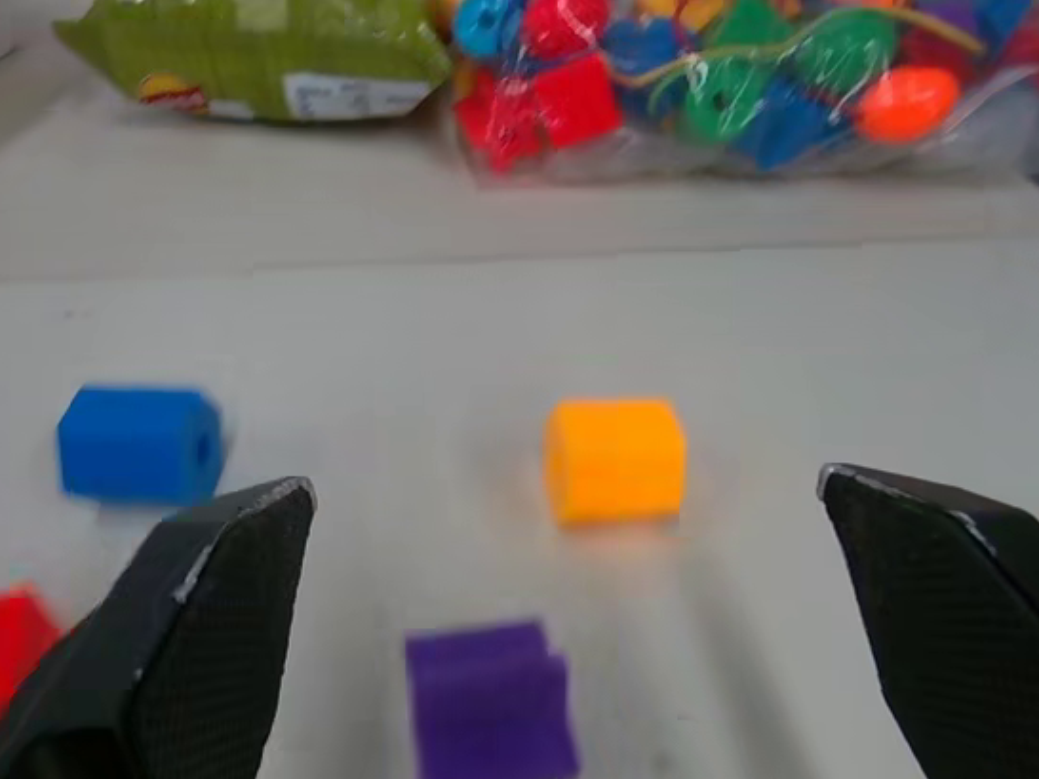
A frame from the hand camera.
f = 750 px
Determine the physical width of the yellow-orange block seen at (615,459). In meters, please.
0.036
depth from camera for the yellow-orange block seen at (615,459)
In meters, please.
0.182
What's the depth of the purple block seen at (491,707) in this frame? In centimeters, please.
14.3
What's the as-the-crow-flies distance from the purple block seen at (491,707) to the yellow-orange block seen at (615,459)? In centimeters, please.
6.8
